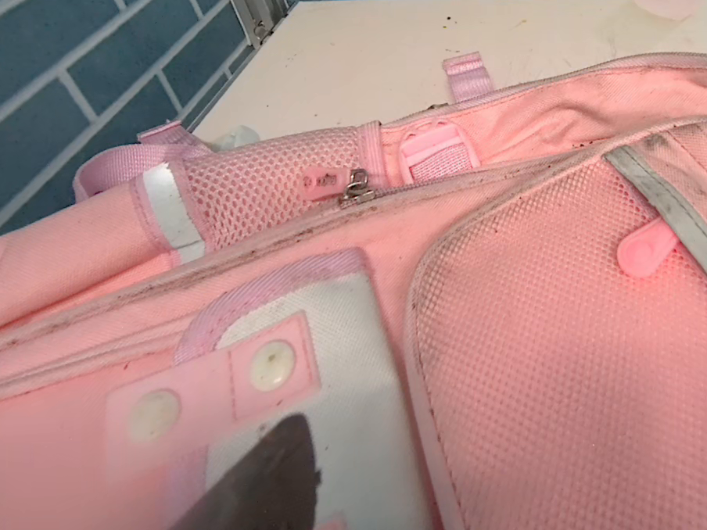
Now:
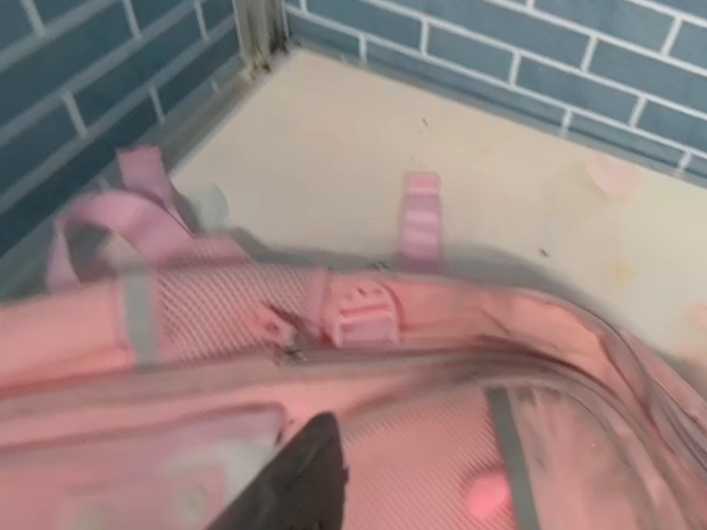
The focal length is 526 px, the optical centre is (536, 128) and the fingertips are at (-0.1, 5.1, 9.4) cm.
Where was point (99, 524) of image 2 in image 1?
[159, 410]
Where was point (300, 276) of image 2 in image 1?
[348, 134]
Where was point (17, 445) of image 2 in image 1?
[47, 358]
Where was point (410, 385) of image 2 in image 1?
[506, 187]
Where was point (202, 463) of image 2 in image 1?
[277, 317]
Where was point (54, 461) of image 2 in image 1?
[99, 363]
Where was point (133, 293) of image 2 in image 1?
[157, 185]
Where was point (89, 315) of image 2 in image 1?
[112, 218]
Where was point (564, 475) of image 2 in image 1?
out of view
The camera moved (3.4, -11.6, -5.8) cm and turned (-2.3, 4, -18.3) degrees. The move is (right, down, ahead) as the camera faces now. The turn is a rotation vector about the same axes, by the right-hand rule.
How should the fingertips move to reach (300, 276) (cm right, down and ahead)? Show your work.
In image 1: (348, 134)
Lens distortion: small
With the camera's turn undone = (348, 134) rotated by (2.3, -4, 18.3) degrees = (317, 46)
Parallax in y = 46 - 276 = -230 px
Pixels from centre = 46 - 128 = -82 px
Depth = (focal length * move down - pixels from centre * move ahead) / parallax = (526 * (-11.6) - (-82) * (-5.8)) / (-230) = (-6101.6 - 475.6) / (-230) = -6577.2 / (-230) = 28.6 cm
Right of the camera ~ -12.8 cm
Down from the camera ~ 7.4 cm
Offset = (right, down, depth) - fingertips = (-12.8, 7.4, 28.6) - (-0.1, 5.1, 9.4) = (-12.7, 2.3, 19.2) cm
Would the fingertips close on that exact spot? no
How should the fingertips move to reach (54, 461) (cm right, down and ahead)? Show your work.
In image 1: (99, 363)
Lens distortion: small
With the camera's turn undone = (99, 363) rotated by (2.3, -4, 18.3) degrees = (-14, 191)
Parallax in y = 191 - 461 = -270 px
Pixels from centre = 191 - 128 = 63 px
Depth = (focal length * move down - pixels from centre * move ahead) / parallax = (526 * (-11.6) - 63 * (-5.8)) / (-270) = (-6101.6 - (-365.4)) / (-270) = -5736.2 / (-270) = 21.2 cm
Right of the camera ~ -19.6 cm
Down from the camera ~ 12.5 cm
Offset = (right, down, depth) - fingertips = (-19.6, 12.5, 21.2) - (-0.1, 5.1, 9.4) = (-19.5, 7.4, 11.8) cm
Would the fingertips close on that exact spot? no
